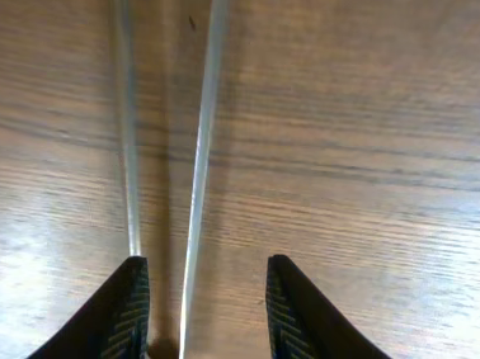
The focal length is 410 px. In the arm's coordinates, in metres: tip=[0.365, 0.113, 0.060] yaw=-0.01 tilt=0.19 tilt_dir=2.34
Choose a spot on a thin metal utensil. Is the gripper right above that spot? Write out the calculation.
Thin metal utensil: pixel (216, 34)
Where the gripper would land: (232, 162)
Gap right in the image ≈ -0.007 m
Gap up in the image ≈ 0.049 m
Image right, in the arm's axes = (cos(yaw), sin(yaw)) = (cos(-0.01), sin(-0.01)) = (1.000, -0.010)
Image up, in the arm's axes = (-sin(yaw), cos(yaw)) = (0.010, 1.000)
Move = gap right × image right + gap up × image up = -0.007 × (1.000, -0.010) + 0.049 × (0.010, 1.000) = (-0.007, 0.049) m
New position = tip + move = (0.365, 0.113) + (-0.007, 0.049) = (0.358, 0.162) m
Length of the move = √((-0.007)² + 0.049²) = 0.049 m
Lined up (within 0.02 m)? 0.049 ≥ 0.02, so no
